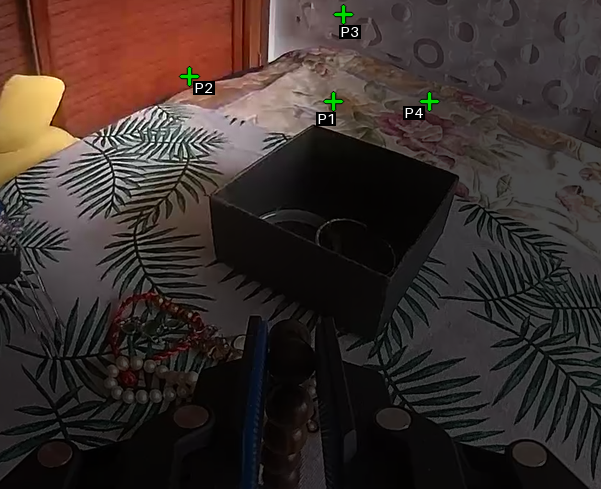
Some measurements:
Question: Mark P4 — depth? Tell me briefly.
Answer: I'd say 1.28 m.

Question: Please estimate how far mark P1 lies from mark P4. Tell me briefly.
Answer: It's about 0.32 m.

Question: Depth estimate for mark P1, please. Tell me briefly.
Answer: About 1.21 m.

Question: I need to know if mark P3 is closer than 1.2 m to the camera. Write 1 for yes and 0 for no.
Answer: 0

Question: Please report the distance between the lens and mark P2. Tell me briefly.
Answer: I'd estimate 1.23 m.

